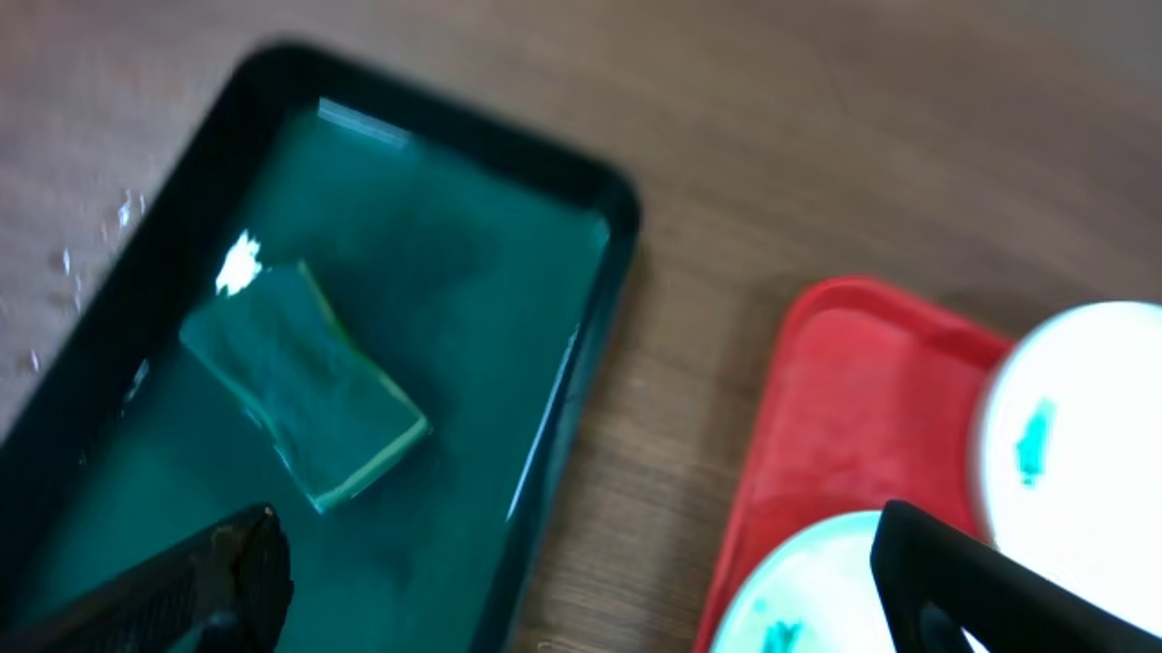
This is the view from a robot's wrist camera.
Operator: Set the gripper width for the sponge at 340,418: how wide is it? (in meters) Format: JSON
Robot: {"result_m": 0.045}
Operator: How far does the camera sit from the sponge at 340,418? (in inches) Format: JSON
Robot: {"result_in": 9.0}
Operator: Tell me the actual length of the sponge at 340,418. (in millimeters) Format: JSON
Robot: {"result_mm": 91}
